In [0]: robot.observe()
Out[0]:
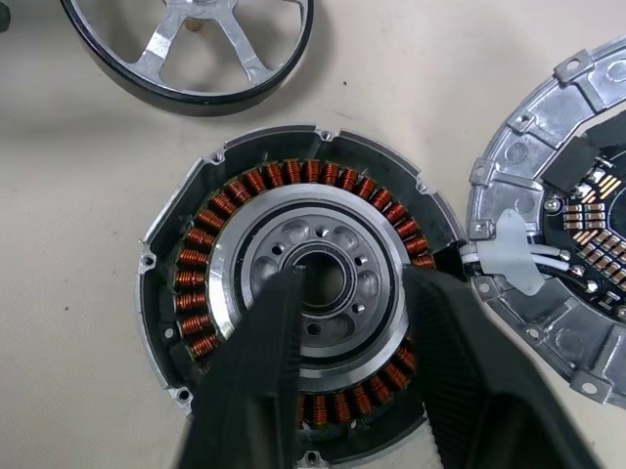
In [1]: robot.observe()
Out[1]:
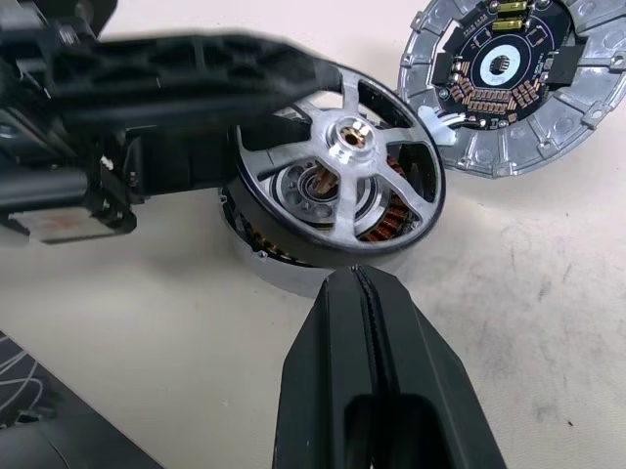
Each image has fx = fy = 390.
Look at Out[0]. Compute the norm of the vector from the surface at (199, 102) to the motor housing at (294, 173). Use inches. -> A straight line from the surface at (199, 102) to the motor housing at (294, 173) would be 1.6 in long.
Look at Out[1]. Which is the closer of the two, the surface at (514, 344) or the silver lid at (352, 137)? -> Measured from the camera, the closer of the surface at (514, 344) and the silver lid at (352, 137) is the silver lid at (352, 137).
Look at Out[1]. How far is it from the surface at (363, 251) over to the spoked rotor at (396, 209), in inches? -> The distance separating the surface at (363, 251) and the spoked rotor at (396, 209) is roughly 1.0 in.
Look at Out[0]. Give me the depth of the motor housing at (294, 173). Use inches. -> The depth of the motor housing at (294, 173) is 4.6 in.
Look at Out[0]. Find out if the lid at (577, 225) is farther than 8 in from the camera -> no
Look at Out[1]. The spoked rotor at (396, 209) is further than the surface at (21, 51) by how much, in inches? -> Taking the surface at (21, 51) as the reference, the spoked rotor at (396, 209) is farther away by 2.1 in.
